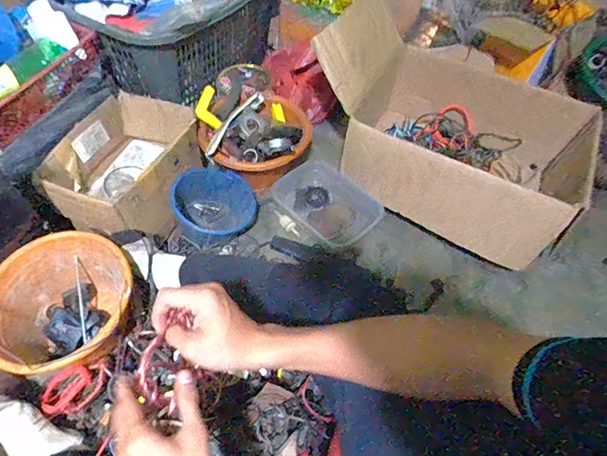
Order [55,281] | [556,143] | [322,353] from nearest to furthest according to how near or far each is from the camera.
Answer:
[322,353] < [55,281] < [556,143]

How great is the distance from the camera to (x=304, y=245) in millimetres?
904

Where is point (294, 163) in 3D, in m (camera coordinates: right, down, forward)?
(-0.022, -0.148, 0.890)

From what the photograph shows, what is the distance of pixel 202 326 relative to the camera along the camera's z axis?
1.208ft

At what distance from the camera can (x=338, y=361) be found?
15.63 inches

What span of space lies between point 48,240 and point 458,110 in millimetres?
1042

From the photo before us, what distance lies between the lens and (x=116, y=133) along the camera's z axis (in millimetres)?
877

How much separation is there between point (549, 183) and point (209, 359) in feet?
3.411

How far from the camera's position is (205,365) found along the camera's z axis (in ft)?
1.201

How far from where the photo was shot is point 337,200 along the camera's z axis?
978 mm

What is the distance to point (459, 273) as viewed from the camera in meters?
0.926

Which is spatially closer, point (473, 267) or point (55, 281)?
point (55, 281)

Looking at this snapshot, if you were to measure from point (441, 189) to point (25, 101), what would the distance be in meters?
0.879

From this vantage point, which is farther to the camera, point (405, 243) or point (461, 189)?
point (405, 243)

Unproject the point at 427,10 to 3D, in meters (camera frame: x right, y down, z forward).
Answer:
(0.506, -0.893, 1.635)

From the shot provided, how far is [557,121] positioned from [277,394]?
3.111 ft

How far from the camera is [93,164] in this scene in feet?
2.816

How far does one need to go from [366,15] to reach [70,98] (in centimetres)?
73.8

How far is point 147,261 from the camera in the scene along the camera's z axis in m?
0.753

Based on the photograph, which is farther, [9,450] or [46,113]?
[46,113]

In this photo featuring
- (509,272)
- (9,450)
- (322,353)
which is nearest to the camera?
(322,353)

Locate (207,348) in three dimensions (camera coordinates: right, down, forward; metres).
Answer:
(-0.093, 0.117, 0.366)

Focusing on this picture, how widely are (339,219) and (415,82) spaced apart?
448 mm
